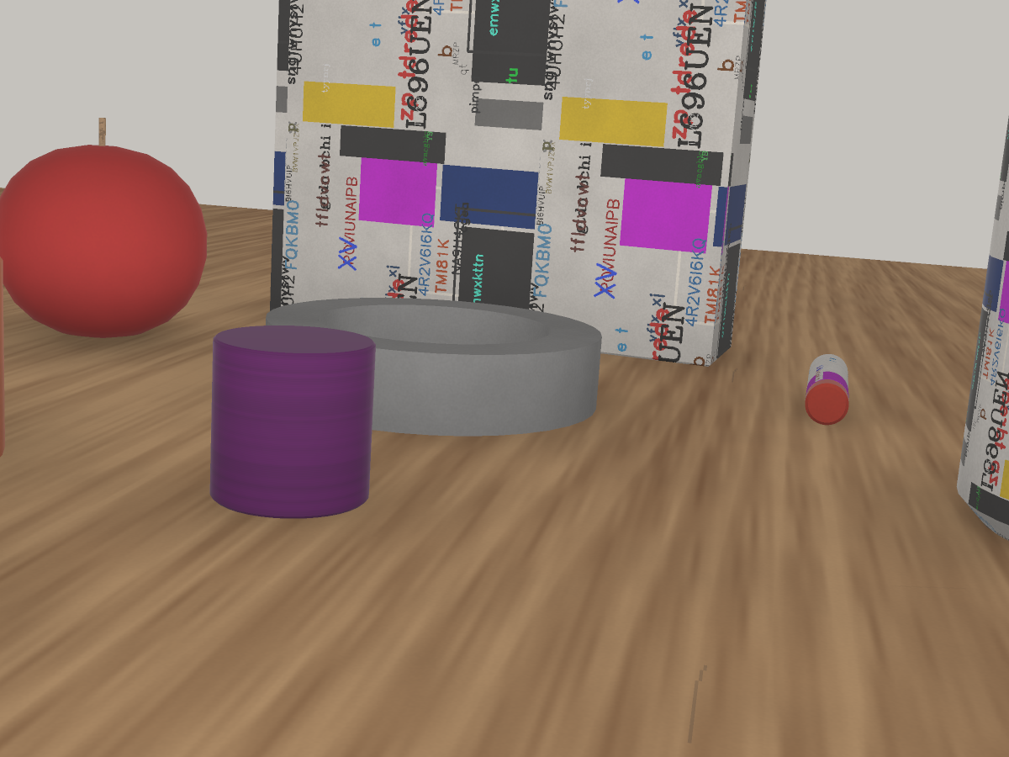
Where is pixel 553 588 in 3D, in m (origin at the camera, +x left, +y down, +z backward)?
(-0.010, 0.042, -0.254)

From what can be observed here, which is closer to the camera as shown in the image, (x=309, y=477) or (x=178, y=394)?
(x=309, y=477)

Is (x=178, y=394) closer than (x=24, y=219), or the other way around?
(x=178, y=394)

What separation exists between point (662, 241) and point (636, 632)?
11.37 inches

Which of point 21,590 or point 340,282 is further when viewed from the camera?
point 340,282

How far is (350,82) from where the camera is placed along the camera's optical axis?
1.756 ft

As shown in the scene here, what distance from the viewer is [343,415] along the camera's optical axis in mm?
286

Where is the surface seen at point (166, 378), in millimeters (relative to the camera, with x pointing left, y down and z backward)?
(111, 0, -421)

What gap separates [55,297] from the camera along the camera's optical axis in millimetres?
450

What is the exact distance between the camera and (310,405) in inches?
11.07

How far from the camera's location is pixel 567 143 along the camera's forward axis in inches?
20.04

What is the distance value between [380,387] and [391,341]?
17 millimetres

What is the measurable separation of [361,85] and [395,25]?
0.029m

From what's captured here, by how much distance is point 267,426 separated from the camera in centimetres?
28.1

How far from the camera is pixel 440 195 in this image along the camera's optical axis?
0.530 m

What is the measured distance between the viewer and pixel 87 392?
39.3cm
